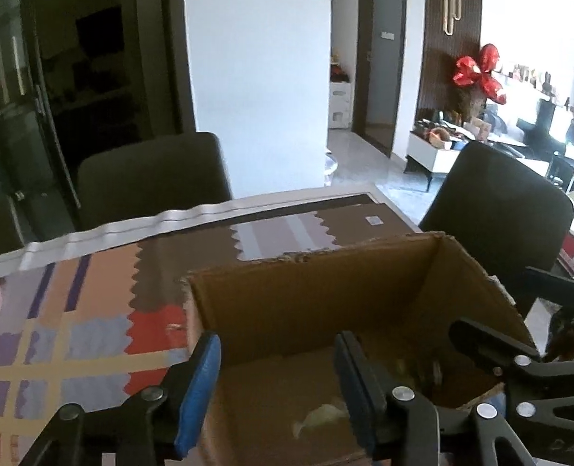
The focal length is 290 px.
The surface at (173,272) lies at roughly 41.6 centimetres from the camera.
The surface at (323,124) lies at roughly 131.6 centimetres from the camera.
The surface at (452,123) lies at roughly 211.9 centimetres from the camera.
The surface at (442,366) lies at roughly 24.8 centimetres from the camera.
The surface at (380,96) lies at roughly 298.9 centimetres from the camera.
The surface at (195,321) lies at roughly 18.2 centimetres from the camera.
